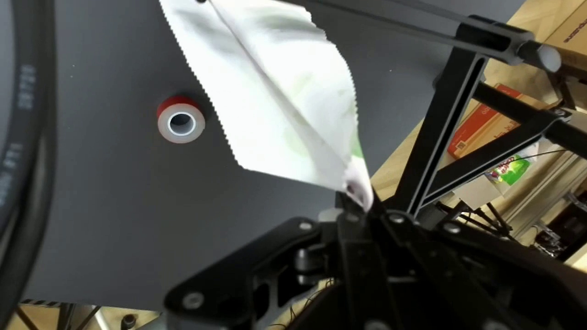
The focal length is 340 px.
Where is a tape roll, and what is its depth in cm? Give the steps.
Location: (180, 118)
Endpoints: (168, 98), (190, 141)
Apparent size = sqrt((190 - 168)^2 + (141 - 98)^2) = 48 px
Actual size ≈ 5.5 cm
Distance from the camera = focal length * actual size / apparent size = 340 * 5.5 / 48 = 39.0 cm
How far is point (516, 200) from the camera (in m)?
2.58
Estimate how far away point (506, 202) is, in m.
2.53
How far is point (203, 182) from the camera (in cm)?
48.4
